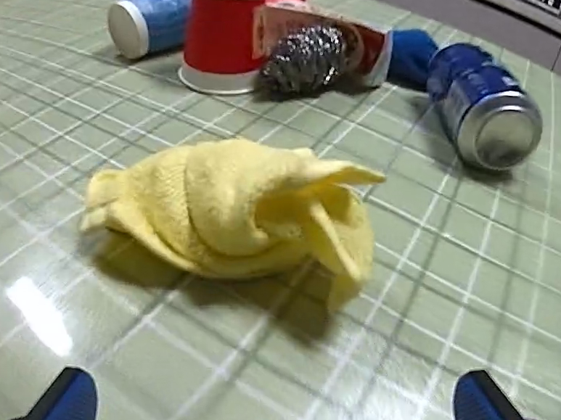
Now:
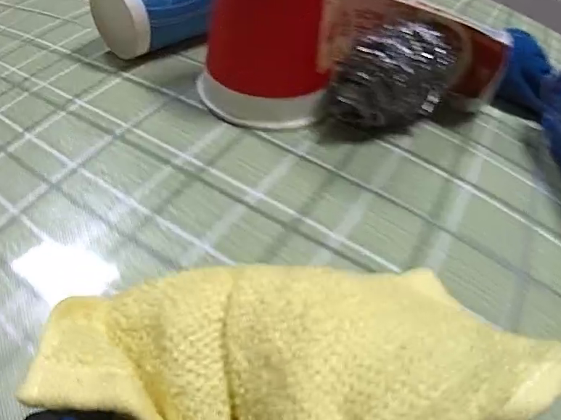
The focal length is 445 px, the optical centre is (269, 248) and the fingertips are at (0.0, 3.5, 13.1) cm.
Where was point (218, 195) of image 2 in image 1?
[186, 125]
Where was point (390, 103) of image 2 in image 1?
[299, 74]
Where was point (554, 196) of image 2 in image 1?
[428, 133]
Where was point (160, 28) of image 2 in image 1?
[155, 37]
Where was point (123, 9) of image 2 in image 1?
[131, 24]
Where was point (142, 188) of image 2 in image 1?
[141, 122]
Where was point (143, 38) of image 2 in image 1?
[144, 44]
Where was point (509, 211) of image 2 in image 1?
[384, 137]
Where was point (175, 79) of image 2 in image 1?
[164, 69]
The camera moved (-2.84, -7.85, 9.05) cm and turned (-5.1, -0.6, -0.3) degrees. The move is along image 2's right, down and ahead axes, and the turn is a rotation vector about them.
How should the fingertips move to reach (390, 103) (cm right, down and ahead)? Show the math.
In image 1: (299, 74)
Lens distortion: large, but it mostly cancels out here
Corrected for the turn = (299, 74) rotated by (5.1, 0.6, 0.3) degrees = (306, 27)
Disparity in x = 306 − 390 = -84 px
Pixels from centre = 306 − 269 = 37 px
Depth = (focal length × move right − pixels from centre × move ahead) ÷ disparity = (445 × (-2.84) − 37 × 9.05) ÷ (-84) = (-1263.8 − 334.85) ÷ (-84) = -1598.65 ÷ (-84) = 19.0 cm
Right of the camera ≈ 5.5 cm
Down from the camera ≈ -6.6 cm
Offset = (right, down, depth) − fingertips = (5.5, -6.6, 19.0) − (0.0, 3.5, 13.1) = (5.5, -10.1, 5.9) cm
If I closed now, would that point be between the fingertips? no
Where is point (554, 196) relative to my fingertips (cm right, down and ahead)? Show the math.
In image 1: (428, 133)
Lens distortion: too large to triangulate
Estimated depth ≈ 18.7 cm
Right of the camera ≈ 14.2 cm
Down from the camera ≈ -2.6 cm
Offset = (right, down, depth) − fingertips = (14.2, -2.6, 18.7) − (0.0, 3.5, 13.1) = (14.2, -6.1, 5.6) cm
If I closed now, would that point be between the fingertips? no
